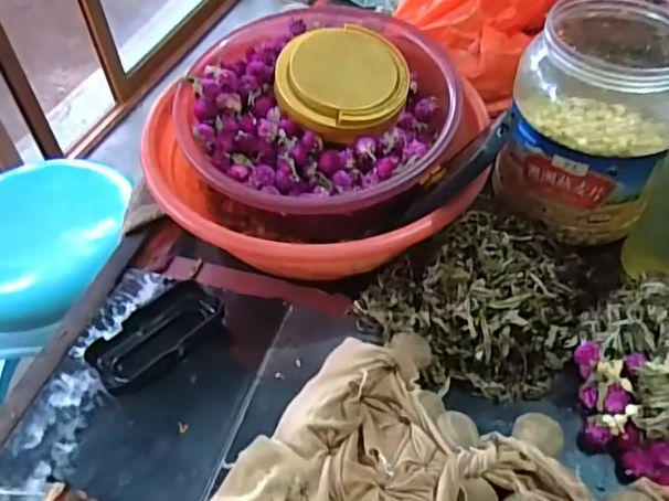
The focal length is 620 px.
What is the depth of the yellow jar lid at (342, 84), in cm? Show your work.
Endpoints: (273, 84), (410, 84)
Real span ≈ 12.3 cm
Apparent span = 410 − 273 = 137 px
Depth = focal length × real span ÷ apparent span = 620 × 12.3 ÷ 137 = 55.7 cm
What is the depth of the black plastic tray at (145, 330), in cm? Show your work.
Endpoints: (101, 382), (216, 296)
Real span ≈ 11.7 cm
Apparent span = √((216 − 101)² + (382 − 296)²) = 144 px
Depth = focal length × real span ÷ apparent span = 620 × 11.7 ÷ 144 = 50.4 cm
